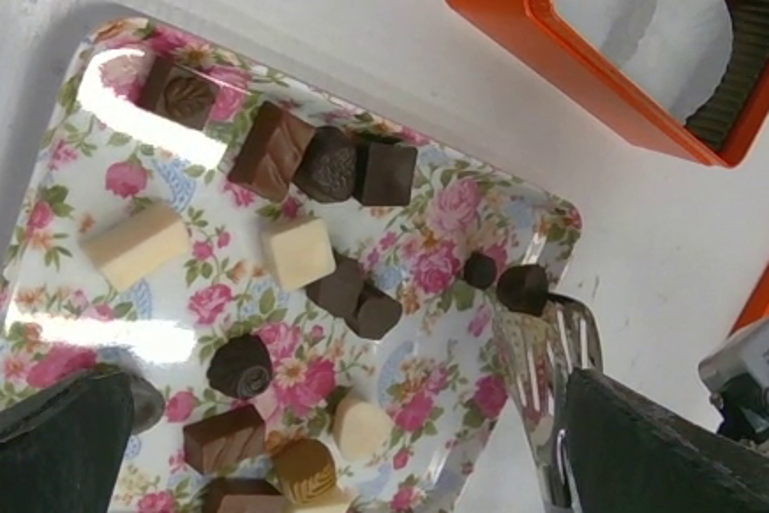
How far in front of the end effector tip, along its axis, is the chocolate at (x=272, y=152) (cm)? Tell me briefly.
About 15.3 centimeters.
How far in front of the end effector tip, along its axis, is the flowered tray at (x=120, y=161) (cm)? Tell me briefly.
About 13.4 centimeters.
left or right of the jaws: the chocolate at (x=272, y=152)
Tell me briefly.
For the chocolate at (x=272, y=152), it's left.
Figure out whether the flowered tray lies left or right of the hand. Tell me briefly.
Looks like left.
